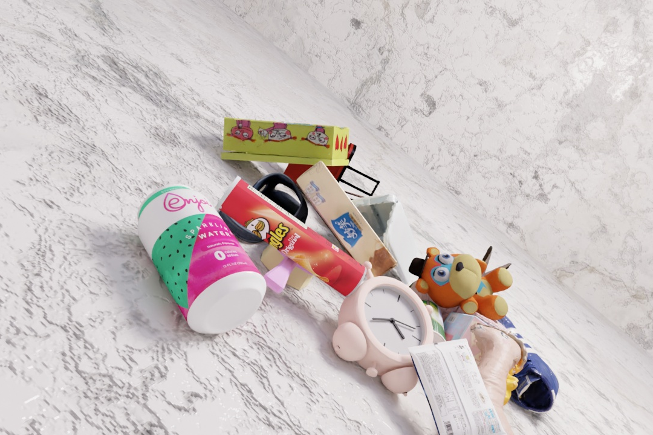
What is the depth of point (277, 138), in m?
1.01
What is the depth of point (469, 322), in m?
0.98
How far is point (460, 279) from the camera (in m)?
0.90
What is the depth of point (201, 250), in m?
0.56
